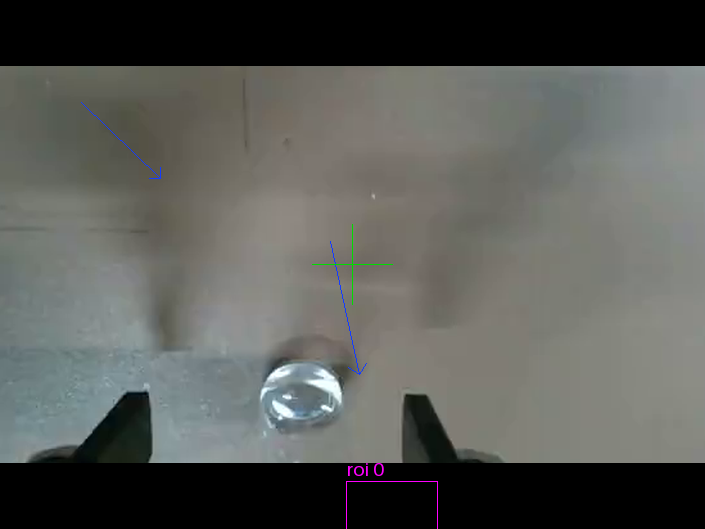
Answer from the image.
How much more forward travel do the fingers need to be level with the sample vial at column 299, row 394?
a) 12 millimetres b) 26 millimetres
a) 12 millimetres
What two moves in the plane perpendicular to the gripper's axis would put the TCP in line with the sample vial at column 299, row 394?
right by 6 millimetres, up by 1 millimetre
